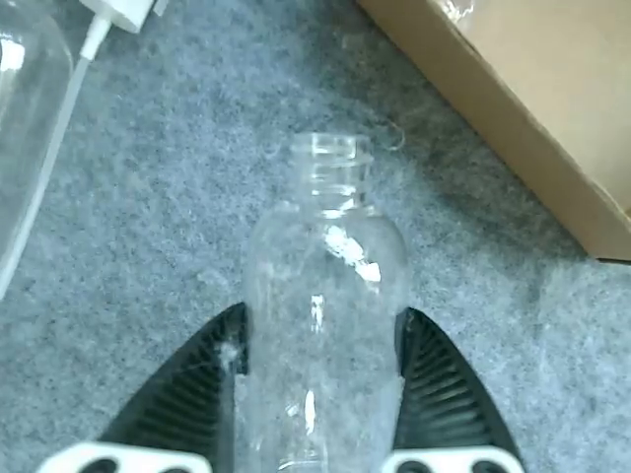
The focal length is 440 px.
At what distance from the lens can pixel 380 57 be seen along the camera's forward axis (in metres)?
0.166

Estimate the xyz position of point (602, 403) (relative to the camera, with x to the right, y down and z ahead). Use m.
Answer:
(0.102, 0.062, 0.165)

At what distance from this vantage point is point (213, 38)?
16.4 centimetres

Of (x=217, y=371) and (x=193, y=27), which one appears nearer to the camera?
(x=217, y=371)

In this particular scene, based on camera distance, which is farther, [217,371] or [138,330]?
[138,330]

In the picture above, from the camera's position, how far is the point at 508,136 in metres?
0.148

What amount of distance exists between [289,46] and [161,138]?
58 millimetres

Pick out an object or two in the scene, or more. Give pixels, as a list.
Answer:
- held bottle [325, 246]

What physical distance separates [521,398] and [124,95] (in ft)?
0.598

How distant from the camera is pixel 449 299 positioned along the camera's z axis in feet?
0.538

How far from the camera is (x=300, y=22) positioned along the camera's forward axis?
166 mm

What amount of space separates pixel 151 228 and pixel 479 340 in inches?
4.98

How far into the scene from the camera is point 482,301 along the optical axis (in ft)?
0.540

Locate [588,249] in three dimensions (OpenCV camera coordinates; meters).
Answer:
(0.096, 0.005, 0.165)

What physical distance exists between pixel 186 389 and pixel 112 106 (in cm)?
11.6

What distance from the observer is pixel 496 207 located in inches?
6.53

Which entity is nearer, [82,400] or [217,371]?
[217,371]

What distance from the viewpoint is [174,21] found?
16.4 cm
